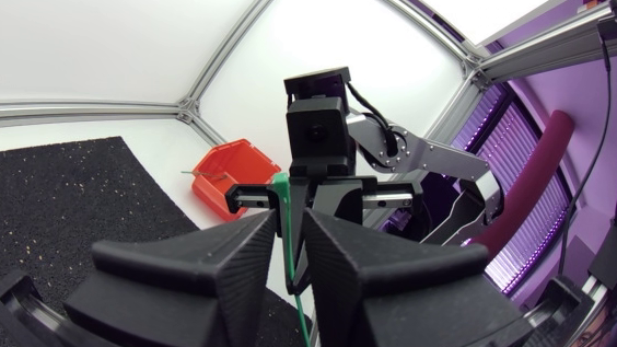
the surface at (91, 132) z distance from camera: 39.3 cm
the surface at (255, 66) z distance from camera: 75.6 cm
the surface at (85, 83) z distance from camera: 37.0 cm
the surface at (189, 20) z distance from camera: 52.8 cm
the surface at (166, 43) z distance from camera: 52.3 cm
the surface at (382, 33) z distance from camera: 67.1 cm
